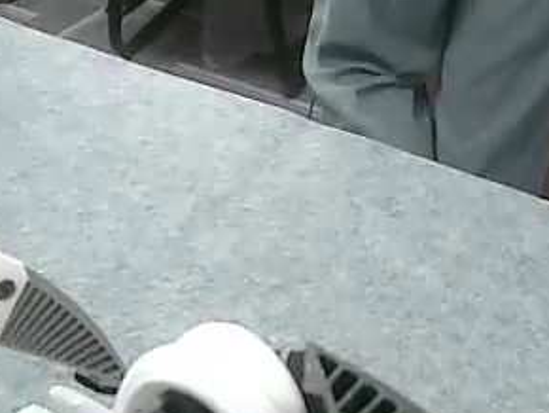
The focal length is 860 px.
### What's the z-distance of point (214, 27) from the camera?
Options: 104 centimetres | 201 centimetres
201 centimetres

### Figure out whether point (106, 146) or point (438, 112) is nearer the camera.
Options: point (106, 146) | point (438, 112)
point (106, 146)

### Camera distance of point (519, 42)?
Options: 95 centimetres | 417 centimetres | 199 centimetres | 875 centimetres
95 centimetres

### Between point (438, 112) and point (214, 27), how far is it?
Options: 10 centimetres | 22 centimetres | 48 centimetres | 104 centimetres
104 centimetres

### Figure out whether point (443, 42) or point (31, 313) is nearer the camera.
Options: point (443, 42) | point (31, 313)
point (31, 313)

### Guess how far point (330, 285) is from the lens.
Options: 147 centimetres | 54 centimetres | 89 centimetres
54 centimetres

### Can you estimate how far point (31, 313) is from point (106, 146)?
Options: 90 centimetres | 41 centimetres
41 centimetres

